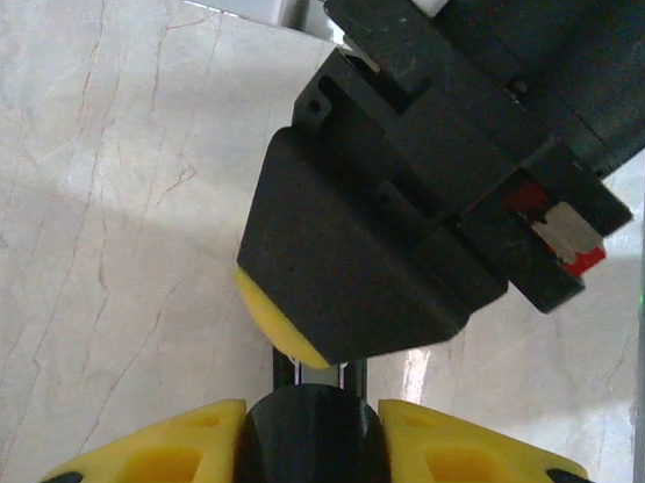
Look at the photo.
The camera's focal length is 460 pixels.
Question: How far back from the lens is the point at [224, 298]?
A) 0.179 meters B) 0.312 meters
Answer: A

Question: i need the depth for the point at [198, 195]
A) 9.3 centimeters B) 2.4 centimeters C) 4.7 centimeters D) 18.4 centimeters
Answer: D

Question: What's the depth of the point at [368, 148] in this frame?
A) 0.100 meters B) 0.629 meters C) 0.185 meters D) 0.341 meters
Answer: A

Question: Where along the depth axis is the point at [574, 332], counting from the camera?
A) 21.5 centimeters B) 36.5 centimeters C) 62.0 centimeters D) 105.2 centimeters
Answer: A

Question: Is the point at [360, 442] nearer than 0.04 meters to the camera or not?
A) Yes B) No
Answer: B

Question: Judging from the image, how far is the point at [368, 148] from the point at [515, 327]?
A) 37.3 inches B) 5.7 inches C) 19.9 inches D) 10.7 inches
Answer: B

